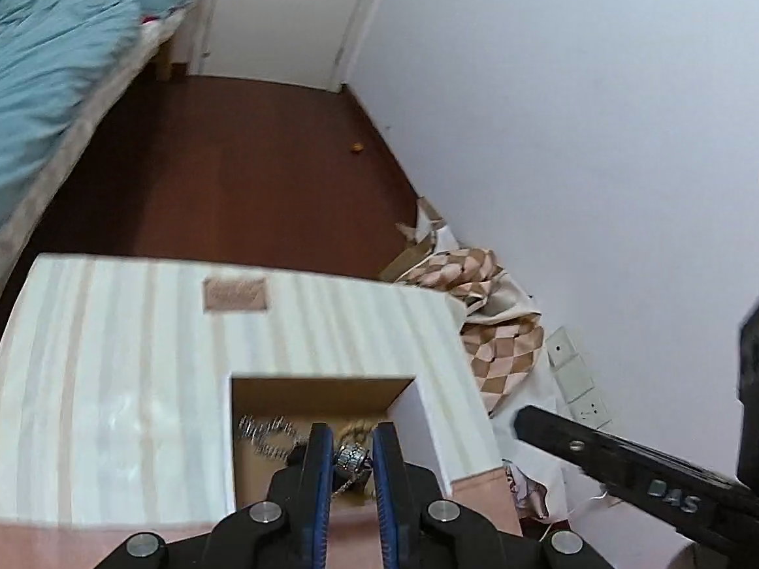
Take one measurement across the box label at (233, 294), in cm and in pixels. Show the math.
Actual span: about 7.6 cm
Endpoints: (203, 294), (267, 294)
Apparent span = 267 - 203 = 64 px
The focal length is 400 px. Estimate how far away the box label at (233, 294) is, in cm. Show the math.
Distance from the camera = focal length * actual span / apparent span = 400 * 7.6 / 64 = 47.5 cm
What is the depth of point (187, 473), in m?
0.320
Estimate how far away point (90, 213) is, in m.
1.031
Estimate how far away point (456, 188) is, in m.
1.263
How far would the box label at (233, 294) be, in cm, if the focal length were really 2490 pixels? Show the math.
Distance from the camera = focal length * actual span / apparent span = 2490 * 7.6 / 64 = 295.7 cm
